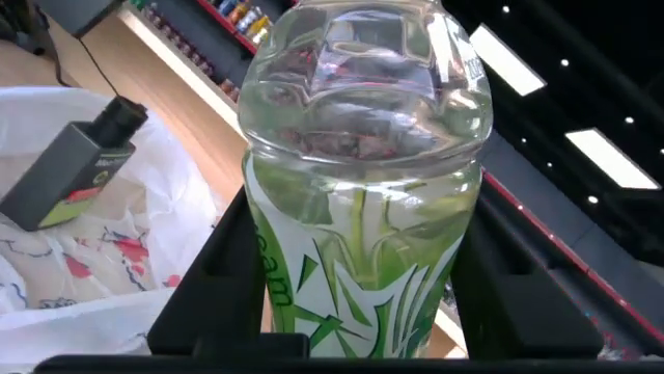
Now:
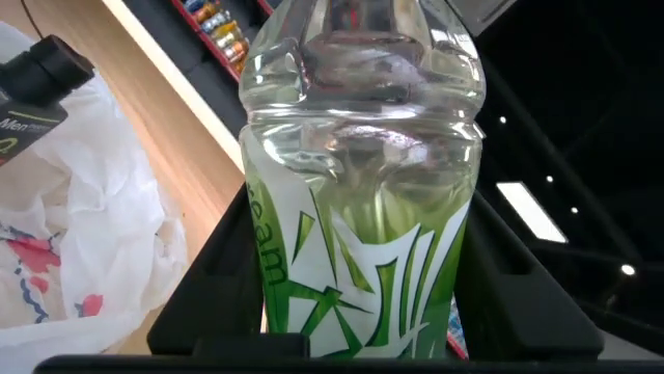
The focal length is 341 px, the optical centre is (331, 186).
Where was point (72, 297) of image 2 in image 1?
[159, 277]
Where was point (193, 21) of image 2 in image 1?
[228, 23]
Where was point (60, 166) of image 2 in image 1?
[137, 183]
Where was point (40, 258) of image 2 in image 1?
[136, 251]
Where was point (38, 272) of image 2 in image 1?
[136, 262]
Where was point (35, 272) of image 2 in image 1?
[134, 262]
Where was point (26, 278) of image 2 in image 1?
[129, 266]
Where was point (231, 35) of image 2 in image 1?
[265, 30]
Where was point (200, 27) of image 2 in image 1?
[235, 28]
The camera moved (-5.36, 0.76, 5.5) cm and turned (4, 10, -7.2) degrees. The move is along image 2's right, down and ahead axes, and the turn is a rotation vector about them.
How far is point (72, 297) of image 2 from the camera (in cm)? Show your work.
Match in image 1: (159, 277)
Lens distortion: small
Without the rotation = (159, 277) rotated by (-4, -10, 7.2) degrees = (58, 286)
Disparity in x = 58 − 72 = -14 px
Pixels from centre = 58 − 331 = -273 px
Depth = (focal length × move right − pixels from centre × move ahead) / disparity = (341 × (-5.36) − (-273) × 5.5) / (-14) = (-1827.76 − (-1501.5)) / (-14) = -326.26 / (-14) = 23.3 cm
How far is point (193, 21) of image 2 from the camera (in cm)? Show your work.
Match in image 1: (228, 23)
Lens distortion: small
Without the rotation = (228, 23) rotated by (-4, -10, 7.2) degrees = (185, 26)
Disparity in x = 185 − 193 = -8 px, too small to triangulate
Estimated depth ≈ 167.4 cm
